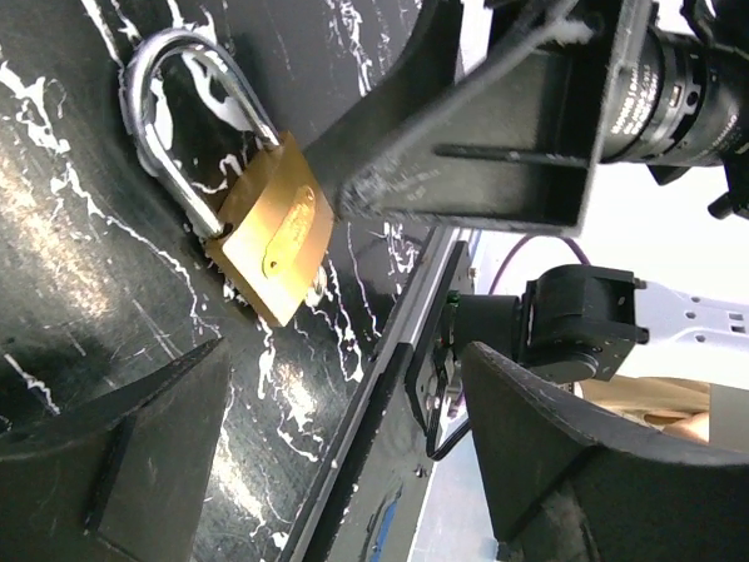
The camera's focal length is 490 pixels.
Is it false that the silver shackle sits left of the photo's centre?
no
Which way, left or right, should the robot turn its wrist to bring the silver shackle to the middle of the picture?
left
